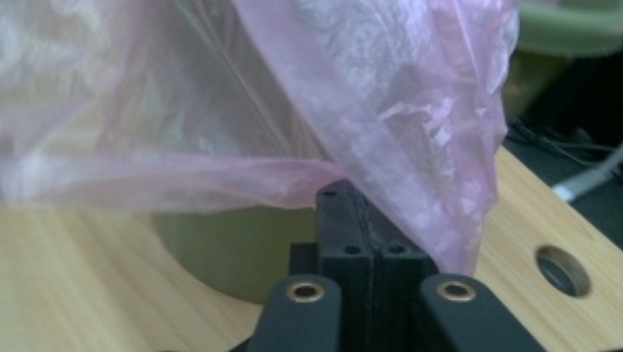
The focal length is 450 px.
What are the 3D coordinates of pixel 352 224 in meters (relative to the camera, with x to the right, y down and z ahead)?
(0.009, 0.010, 0.093)

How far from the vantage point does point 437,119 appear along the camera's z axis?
114 mm

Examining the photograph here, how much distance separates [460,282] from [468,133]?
0.056 m

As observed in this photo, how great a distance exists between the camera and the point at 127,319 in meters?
0.227

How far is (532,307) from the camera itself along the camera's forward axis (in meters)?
0.314

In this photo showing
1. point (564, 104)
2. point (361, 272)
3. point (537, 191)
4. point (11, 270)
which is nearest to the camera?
point (361, 272)

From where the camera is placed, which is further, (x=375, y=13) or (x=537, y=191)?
(x=537, y=191)

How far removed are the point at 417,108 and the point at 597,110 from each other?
196.9 cm

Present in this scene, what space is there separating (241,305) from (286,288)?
0.628 feet

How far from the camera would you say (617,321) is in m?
0.330

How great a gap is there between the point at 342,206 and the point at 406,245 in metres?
0.022

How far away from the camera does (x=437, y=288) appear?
72mm

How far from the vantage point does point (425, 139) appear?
0.364 ft

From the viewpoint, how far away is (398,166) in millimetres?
103

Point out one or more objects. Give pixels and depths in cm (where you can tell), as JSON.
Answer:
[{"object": "bucket", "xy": [232, 243], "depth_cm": 22.1}, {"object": "bag", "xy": [222, 71]}]

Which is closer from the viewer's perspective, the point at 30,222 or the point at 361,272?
the point at 361,272

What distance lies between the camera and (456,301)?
6.9cm

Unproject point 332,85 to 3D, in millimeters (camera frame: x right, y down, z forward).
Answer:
(5, -21, 108)
